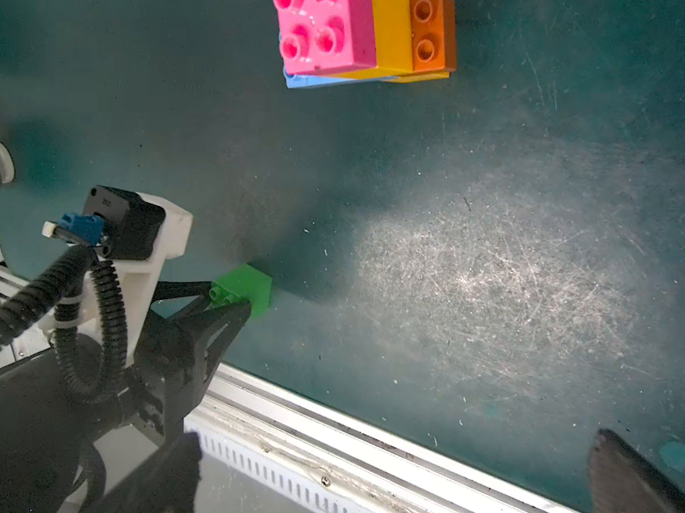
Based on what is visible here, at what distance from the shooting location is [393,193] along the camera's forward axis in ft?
0.904

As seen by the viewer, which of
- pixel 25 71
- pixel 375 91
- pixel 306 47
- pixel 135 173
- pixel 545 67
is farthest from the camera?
pixel 25 71

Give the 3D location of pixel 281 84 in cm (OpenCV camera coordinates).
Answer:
(-4.5, -12.2, 30.0)

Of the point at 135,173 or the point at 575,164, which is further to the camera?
the point at 135,173

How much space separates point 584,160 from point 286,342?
10.95 inches

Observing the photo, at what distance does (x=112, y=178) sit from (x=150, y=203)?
0.257 m

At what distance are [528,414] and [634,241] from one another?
0.131 meters

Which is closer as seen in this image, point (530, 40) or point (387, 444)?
point (530, 40)

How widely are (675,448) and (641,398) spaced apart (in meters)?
0.034

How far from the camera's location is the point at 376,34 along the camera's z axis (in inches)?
6.10

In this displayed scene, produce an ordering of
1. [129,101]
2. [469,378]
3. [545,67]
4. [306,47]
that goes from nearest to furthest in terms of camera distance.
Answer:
1. [306,47]
2. [545,67]
3. [469,378]
4. [129,101]

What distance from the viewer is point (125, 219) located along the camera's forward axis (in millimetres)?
220

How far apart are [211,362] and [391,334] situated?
0.432ft

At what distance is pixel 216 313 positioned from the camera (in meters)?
0.302

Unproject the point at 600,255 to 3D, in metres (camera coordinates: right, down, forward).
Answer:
(0.150, -0.001, 0.216)

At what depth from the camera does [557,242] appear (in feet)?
0.744

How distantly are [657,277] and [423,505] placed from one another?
0.254m

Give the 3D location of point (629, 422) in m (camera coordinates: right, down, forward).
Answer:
(0.179, 0.096, 0.234)

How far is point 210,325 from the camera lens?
11.39 inches

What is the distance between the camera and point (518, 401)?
27.0 centimetres

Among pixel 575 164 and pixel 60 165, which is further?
pixel 60 165

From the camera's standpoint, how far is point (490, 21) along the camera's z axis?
21.2 cm

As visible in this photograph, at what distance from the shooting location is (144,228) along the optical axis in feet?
0.755
